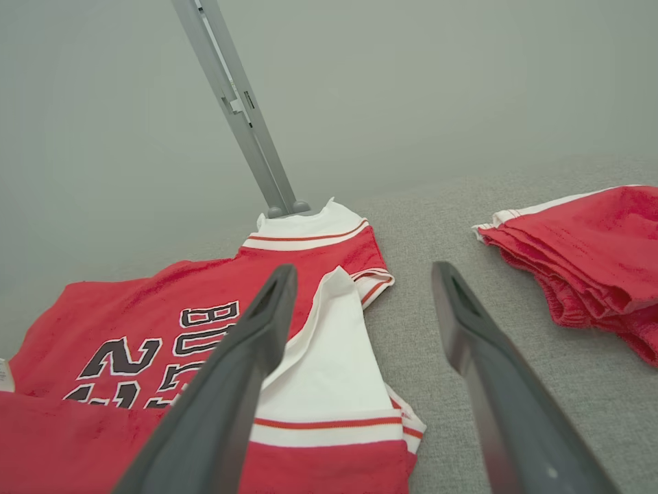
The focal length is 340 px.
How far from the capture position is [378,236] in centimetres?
36.8

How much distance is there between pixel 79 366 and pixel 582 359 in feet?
1.38

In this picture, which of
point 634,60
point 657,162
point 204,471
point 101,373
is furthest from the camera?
point 634,60

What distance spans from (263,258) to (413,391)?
22.0cm

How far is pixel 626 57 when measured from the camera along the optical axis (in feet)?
1.98

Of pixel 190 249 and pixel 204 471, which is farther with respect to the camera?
pixel 190 249

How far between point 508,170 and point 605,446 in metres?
0.35

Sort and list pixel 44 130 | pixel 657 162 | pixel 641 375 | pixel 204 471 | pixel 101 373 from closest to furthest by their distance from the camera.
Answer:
pixel 204 471, pixel 641 375, pixel 101 373, pixel 657 162, pixel 44 130

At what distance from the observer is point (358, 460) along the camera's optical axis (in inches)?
6.97

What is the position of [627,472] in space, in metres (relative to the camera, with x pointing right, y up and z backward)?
(0.146, -0.111, -0.150)

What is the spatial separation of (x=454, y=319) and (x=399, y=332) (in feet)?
0.59

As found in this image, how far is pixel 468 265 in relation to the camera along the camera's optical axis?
291mm

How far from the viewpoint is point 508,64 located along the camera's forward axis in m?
0.63

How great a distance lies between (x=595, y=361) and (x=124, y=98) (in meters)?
0.90

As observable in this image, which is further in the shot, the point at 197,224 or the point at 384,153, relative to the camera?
the point at 197,224

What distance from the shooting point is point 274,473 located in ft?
0.62

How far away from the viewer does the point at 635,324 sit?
182mm

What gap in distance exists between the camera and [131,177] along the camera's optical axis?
2.772 ft

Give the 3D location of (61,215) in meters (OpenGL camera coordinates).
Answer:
(-0.710, 0.083, -0.923)

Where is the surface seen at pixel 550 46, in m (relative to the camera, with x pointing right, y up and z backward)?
(0.426, 0.385, -0.607)

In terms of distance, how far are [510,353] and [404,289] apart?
22.0cm

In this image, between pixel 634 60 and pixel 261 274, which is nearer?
pixel 261 274

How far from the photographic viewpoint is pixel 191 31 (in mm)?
653
